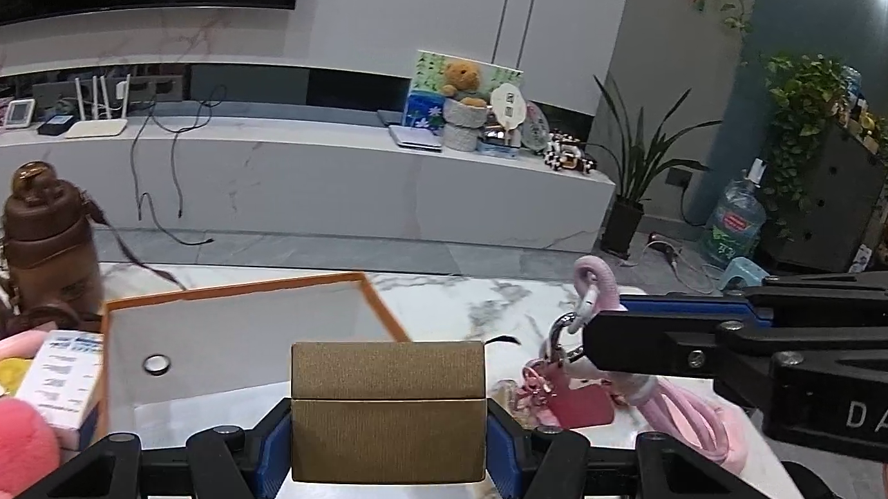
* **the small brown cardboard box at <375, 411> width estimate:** 5.4 centimeters
